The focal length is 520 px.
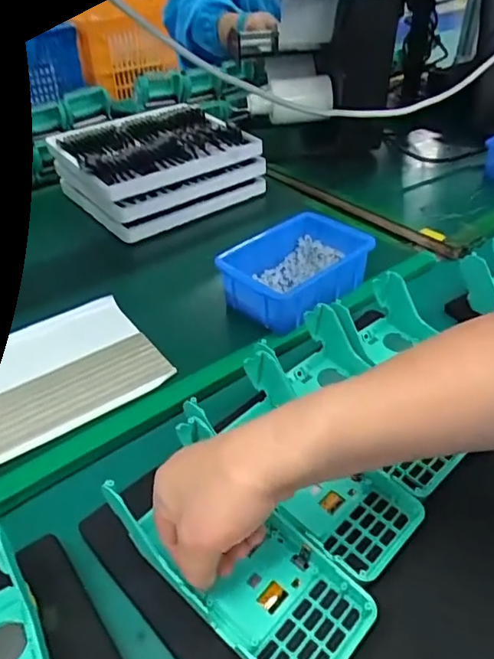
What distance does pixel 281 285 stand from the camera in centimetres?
55.7

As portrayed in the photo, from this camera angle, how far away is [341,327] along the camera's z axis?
455 millimetres

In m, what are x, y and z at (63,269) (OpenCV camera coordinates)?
(-0.220, -0.072, 0.622)

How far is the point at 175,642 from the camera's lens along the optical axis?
31.3cm

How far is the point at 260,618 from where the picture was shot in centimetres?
31.4

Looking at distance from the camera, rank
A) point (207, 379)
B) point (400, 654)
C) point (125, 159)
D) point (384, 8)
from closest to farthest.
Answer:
point (400, 654), point (207, 379), point (125, 159), point (384, 8)

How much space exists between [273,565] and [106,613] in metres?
0.110

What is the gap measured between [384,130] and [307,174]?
204 mm

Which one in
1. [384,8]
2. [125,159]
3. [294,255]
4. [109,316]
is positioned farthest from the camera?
[384,8]

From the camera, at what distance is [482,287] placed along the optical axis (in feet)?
1.703

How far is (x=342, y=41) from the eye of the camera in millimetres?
789

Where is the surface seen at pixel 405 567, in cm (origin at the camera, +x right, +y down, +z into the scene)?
(10.2, 15.4, 33.4)

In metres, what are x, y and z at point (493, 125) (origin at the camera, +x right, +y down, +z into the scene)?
(0.389, -0.323, 0.819)

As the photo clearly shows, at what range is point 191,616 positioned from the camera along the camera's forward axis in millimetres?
316

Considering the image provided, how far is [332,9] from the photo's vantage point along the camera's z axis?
70.3 cm

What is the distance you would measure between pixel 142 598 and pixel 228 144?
0.557 meters

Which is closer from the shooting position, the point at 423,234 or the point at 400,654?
the point at 400,654

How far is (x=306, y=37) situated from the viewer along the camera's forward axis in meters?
0.767

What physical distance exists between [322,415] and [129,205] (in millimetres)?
447

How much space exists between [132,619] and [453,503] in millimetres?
228

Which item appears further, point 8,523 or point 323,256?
point 323,256

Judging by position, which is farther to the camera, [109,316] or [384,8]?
[384,8]

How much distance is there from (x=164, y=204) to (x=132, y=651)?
1.627ft
